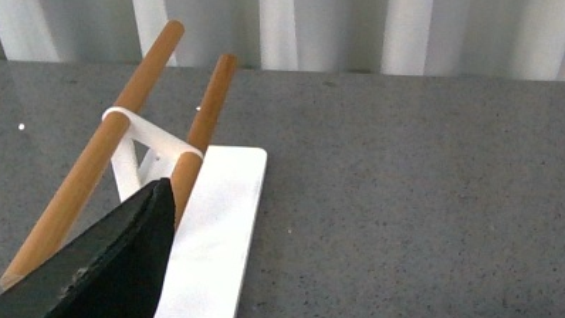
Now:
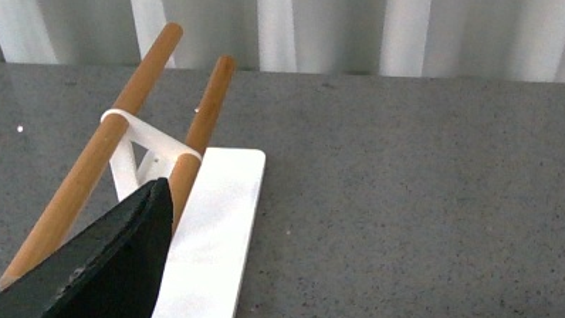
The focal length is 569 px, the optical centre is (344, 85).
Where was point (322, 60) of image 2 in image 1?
[324, 58]
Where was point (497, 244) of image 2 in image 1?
[499, 243]
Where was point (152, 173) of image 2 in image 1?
[154, 172]
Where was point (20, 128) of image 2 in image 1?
[22, 126]
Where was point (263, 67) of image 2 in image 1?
[264, 65]
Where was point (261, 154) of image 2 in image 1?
[263, 152]
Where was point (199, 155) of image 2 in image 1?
[201, 153]
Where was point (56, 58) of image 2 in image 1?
[57, 56]
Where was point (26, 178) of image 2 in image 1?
[27, 176]
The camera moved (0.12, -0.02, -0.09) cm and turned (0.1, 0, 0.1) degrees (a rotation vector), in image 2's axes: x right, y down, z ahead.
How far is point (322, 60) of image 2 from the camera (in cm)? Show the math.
In image 1: (324, 58)
Lens distortion: small
Corrected for the turn = (324, 58) rotated by (-0.1, 0, -0.1) degrees = (324, 59)
Shift in x = 324 − 322 = 2 px, too small to triangulate
Depth by eye ≈ 66.3 cm
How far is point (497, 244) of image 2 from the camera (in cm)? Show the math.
In image 1: (499, 243)
Lens distortion: small
Corrected for the turn = (499, 243) rotated by (-0.1, 0, -0.1) degrees = (499, 244)
Shift in x = 499 − 497 = 2 px, too small to triangulate
Depth by eye ≈ 44.8 cm
